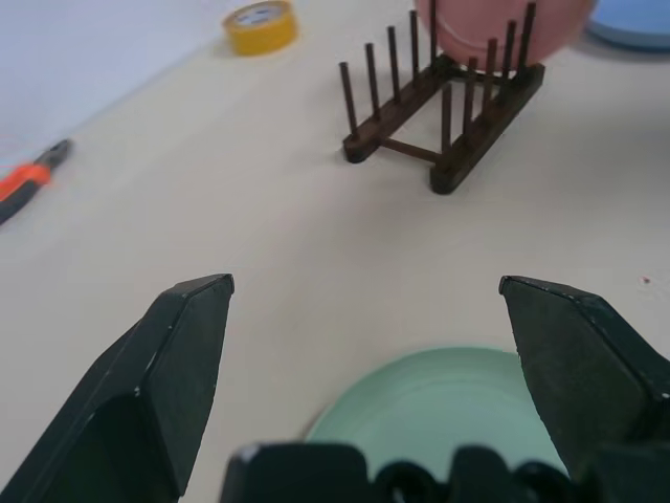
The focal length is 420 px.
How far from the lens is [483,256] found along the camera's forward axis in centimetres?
29.5

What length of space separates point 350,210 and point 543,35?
0.743 feet

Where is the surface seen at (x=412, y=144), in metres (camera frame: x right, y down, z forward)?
(0.073, -0.104, 0.392)

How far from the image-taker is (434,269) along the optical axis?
0.29 m

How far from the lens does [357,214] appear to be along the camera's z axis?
1.140 feet

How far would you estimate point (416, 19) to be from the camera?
383 mm

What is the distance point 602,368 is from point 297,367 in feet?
0.70

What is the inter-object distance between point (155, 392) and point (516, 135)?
1.273ft

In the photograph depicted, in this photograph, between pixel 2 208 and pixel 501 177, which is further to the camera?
pixel 2 208

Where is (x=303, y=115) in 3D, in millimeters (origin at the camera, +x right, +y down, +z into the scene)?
(-37, -154, 460)

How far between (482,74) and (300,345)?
33.3 centimetres

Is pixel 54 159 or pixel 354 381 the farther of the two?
pixel 54 159

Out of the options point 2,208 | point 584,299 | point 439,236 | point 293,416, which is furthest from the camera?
point 2,208

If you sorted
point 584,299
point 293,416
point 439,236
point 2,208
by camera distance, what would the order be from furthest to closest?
point 2,208 → point 439,236 → point 293,416 → point 584,299

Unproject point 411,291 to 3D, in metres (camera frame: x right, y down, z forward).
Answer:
(0.052, 0.026, 0.286)

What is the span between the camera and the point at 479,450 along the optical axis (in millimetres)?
54

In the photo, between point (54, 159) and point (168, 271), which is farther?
point (54, 159)

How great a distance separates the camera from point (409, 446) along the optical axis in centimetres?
21.9

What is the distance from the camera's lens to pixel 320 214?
14.00 inches

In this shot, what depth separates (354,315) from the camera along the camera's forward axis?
11.04 inches

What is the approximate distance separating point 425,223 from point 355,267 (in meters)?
0.07

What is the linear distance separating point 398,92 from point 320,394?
295mm

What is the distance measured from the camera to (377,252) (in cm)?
31.7
